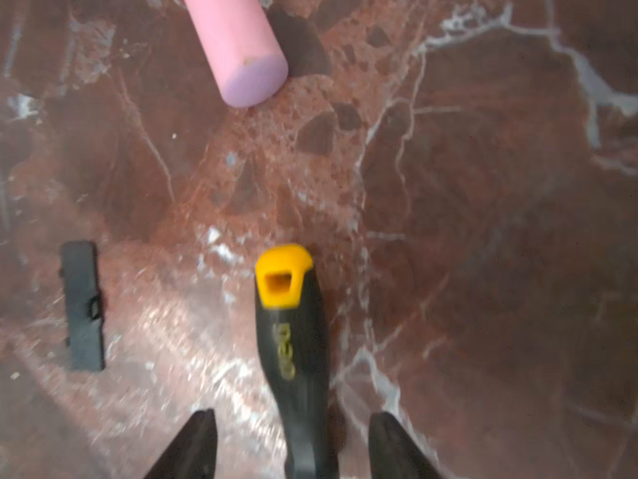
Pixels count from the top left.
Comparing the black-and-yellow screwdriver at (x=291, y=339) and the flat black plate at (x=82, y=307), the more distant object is the flat black plate.
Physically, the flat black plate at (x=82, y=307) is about 5.8 cm in length.
